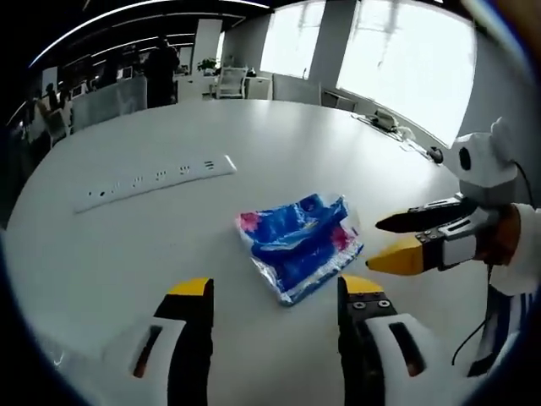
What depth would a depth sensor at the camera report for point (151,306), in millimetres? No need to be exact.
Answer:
That's 111 mm.
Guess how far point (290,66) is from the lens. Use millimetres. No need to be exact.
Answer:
The depth is 2645 mm.
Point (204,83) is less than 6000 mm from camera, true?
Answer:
yes
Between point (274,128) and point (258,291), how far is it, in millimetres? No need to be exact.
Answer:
Estimated: 432 mm.
